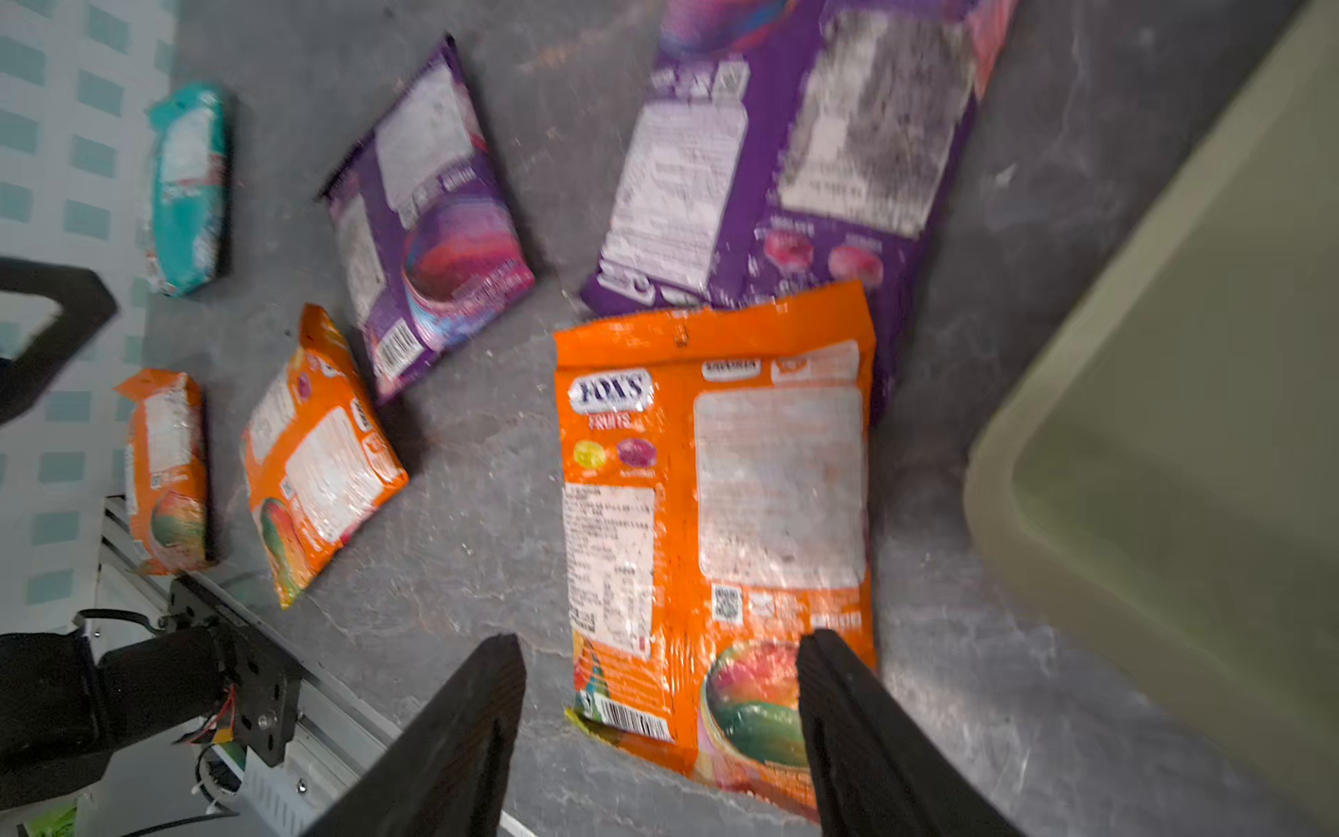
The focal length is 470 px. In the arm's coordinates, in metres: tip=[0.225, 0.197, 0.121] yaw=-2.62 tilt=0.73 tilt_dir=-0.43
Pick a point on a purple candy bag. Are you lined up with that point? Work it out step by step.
Purple candy bag: at (425, 234)
Going straight down, the gripper lands at: (764, 586)
Gap right in the picture ~ -0.176 m
Gap up in the picture ~ 0.151 m
Picture right, in the arm's axes = (cos(yaw), sin(yaw)) = (cos(-2.62), sin(-2.62)) = (-0.867, -0.498)
Picture up, in the arm's axes = (-sin(yaw), cos(yaw)) = (0.498, -0.867)
Move = gap right * picture right + gap up * picture up = -0.176 * (-0.867, -0.498) + 0.151 * (0.498, -0.867) = (0.228, -0.043) m
New position = tip + move = (0.225, 0.197) + (0.228, -0.043) = (0.453, 0.154) m
Length of the move = sqrt(0.228**2 + (-0.043)**2) = 0.232 m
Lined up (within 0.02 m)? 0.232 >= 0.02, so no
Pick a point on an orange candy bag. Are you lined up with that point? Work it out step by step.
Orange candy bag: at (713, 408)
Going straight down, the gripper lands at: (764, 586)
Gap right in the picture ~ -0.018 m
Gap up in the picture ~ 0.059 m
Picture right, in the arm's axes = (cos(yaw), sin(yaw)) = (cos(-2.62), sin(-2.62)) = (-0.867, -0.498)
Picture up, in the arm's axes = (-sin(yaw), cos(yaw)) = (0.498, -0.867)
Move = gap right * picture right + gap up * picture up = -0.018 * (-0.867, -0.498) + 0.059 * (0.498, -0.867) = (0.045, -0.042) m
New position = tip + move = (0.225, 0.197) + (0.045, -0.042) = (0.270, 0.155) m
Length of the move = sqrt(0.045**2 + (-0.042)**2) = 0.062 m
Lined up (within 0.02 m)? 0.062 >= 0.02, so no
